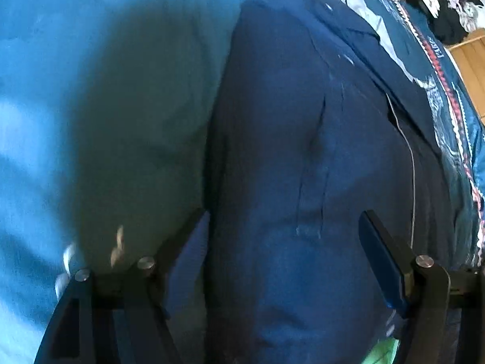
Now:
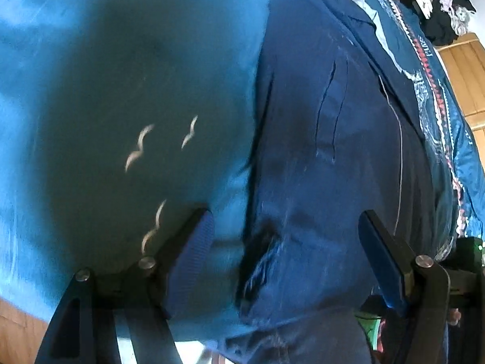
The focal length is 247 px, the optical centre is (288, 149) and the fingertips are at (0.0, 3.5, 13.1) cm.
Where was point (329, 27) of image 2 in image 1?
[321, 46]
